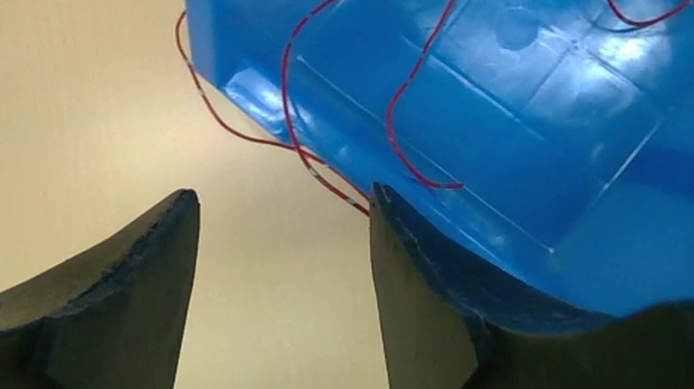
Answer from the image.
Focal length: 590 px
### Along the approach vector, what's the offset from the TCP to the divided blue bin at (608,146)? Tell me briefly.
4.9cm forward.

### Before grasping the divided blue bin at (608,146), should you move the gripper right? (Y/N)
Y

